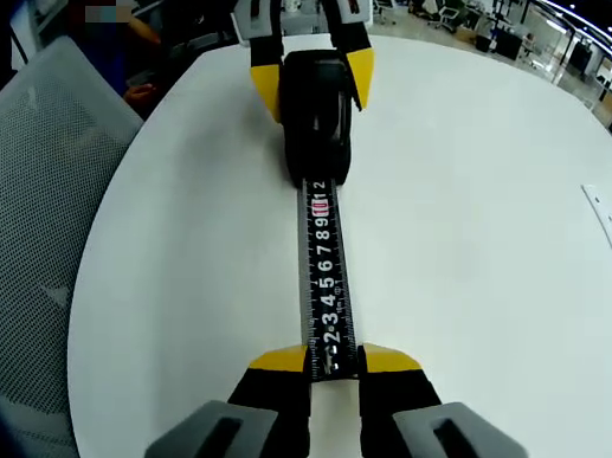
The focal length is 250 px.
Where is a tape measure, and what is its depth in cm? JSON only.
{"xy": [332, 340], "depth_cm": 11.2}
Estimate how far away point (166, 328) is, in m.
0.128
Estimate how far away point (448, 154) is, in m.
0.211
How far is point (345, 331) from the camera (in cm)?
11.5
